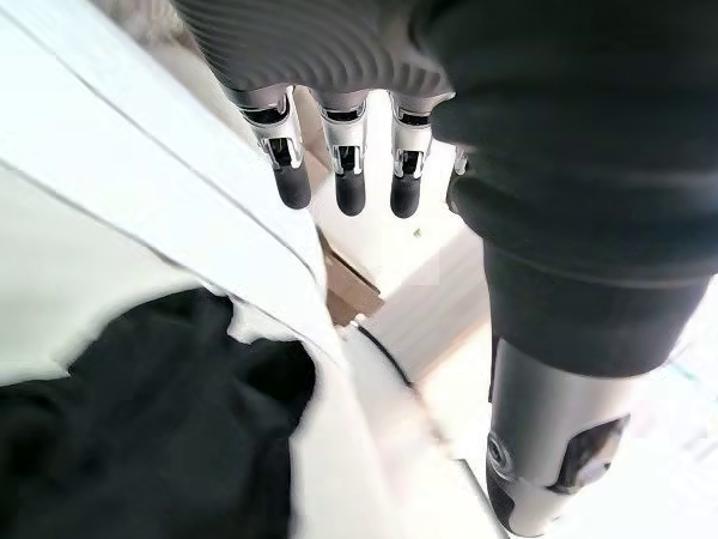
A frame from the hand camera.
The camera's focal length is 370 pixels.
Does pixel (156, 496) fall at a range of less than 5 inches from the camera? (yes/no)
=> No.
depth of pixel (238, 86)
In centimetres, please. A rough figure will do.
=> 9 centimetres.
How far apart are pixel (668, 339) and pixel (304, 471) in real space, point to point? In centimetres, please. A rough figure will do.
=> 34 centimetres.
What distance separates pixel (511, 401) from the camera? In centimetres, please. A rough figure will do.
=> 8 centimetres.
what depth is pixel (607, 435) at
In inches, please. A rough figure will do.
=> 3 inches.
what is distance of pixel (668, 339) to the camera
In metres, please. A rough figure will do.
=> 0.06 metres.
